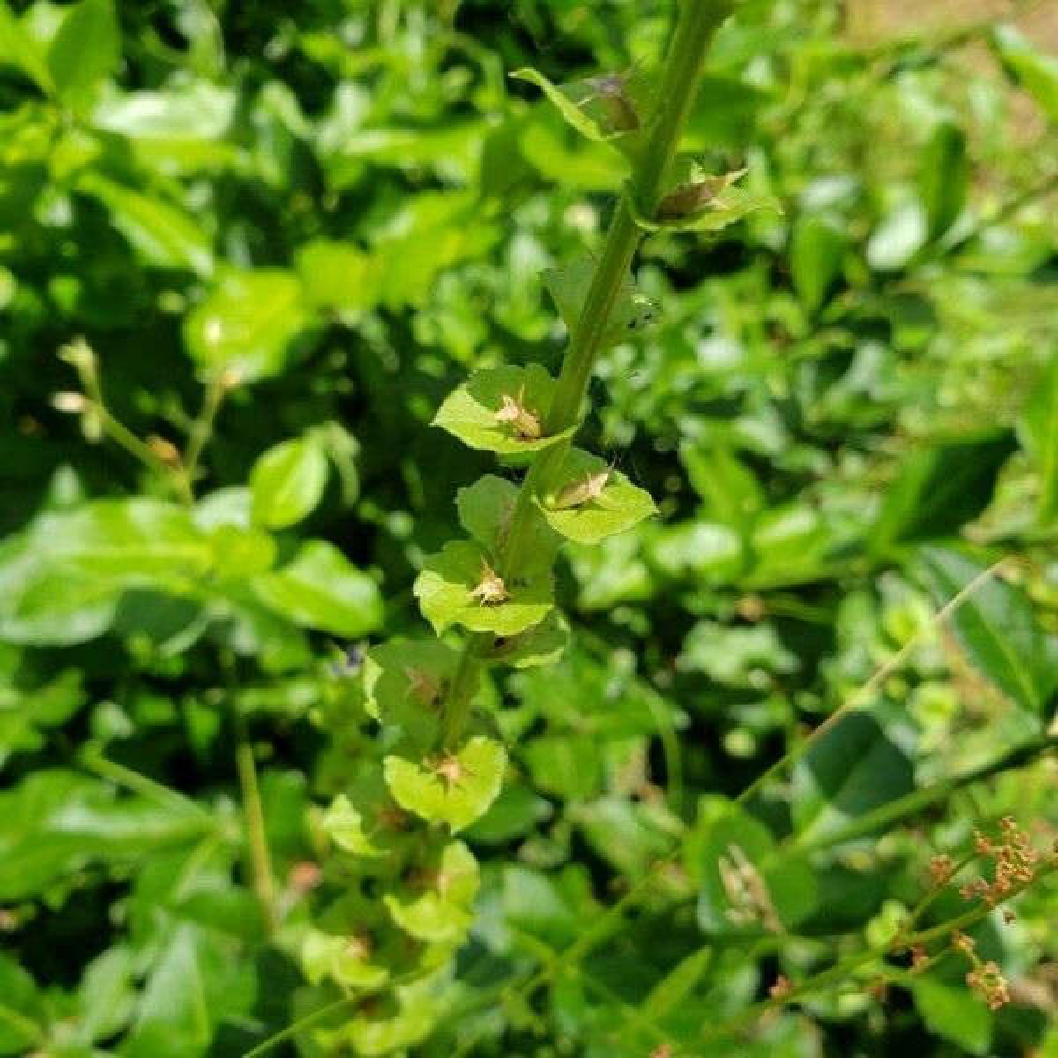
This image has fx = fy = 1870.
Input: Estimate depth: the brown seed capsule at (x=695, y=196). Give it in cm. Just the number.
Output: 17.0
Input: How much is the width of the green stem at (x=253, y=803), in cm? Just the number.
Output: 0.3
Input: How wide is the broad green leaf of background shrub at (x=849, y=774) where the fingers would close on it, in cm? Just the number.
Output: 1.3
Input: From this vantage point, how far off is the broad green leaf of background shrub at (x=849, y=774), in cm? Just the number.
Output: 27.6
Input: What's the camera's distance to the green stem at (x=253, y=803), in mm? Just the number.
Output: 291
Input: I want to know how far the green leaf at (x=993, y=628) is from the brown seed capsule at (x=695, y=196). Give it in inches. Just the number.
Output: 4.2
